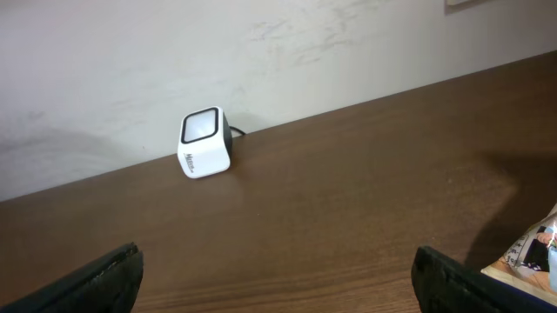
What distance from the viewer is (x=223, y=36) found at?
0.542 meters

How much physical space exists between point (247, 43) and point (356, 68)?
0.223 m

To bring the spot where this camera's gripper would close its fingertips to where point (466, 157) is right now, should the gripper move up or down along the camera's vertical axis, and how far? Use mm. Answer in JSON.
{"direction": "up", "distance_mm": 32}

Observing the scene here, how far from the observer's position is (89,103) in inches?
23.96

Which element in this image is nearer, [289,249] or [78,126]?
[289,249]

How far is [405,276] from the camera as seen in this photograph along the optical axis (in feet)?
0.829

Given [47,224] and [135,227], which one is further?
[47,224]

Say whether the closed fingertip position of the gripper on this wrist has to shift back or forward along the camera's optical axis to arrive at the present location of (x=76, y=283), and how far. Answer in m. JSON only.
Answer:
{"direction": "back", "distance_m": 0.029}

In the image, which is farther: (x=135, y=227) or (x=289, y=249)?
(x=135, y=227)

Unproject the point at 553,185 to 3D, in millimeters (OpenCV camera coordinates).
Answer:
(287, 31, 290)

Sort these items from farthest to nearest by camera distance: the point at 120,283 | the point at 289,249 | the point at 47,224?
the point at 47,224
the point at 289,249
the point at 120,283

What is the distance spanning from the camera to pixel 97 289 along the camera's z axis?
0.237 feet

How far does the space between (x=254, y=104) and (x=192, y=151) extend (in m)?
0.181

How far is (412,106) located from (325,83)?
174 mm

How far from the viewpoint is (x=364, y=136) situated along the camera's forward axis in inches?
19.13

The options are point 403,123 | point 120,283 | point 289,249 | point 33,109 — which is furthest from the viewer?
point 33,109

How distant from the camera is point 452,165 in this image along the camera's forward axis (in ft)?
1.178

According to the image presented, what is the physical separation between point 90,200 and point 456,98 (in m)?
0.736

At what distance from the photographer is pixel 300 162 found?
471 millimetres

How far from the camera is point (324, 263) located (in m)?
0.290

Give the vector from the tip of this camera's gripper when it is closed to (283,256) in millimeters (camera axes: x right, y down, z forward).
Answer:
(8, 77, 217)

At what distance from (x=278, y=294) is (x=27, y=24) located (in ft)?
2.173

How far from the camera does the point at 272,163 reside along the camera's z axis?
495mm

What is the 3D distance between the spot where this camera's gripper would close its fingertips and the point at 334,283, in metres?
0.202

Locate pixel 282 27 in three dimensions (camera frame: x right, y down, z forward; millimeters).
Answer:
(12, -243, 534)

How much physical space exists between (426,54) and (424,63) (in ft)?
0.061

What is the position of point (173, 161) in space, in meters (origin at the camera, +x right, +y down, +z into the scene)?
(-0.227, 0.013, 0.627)
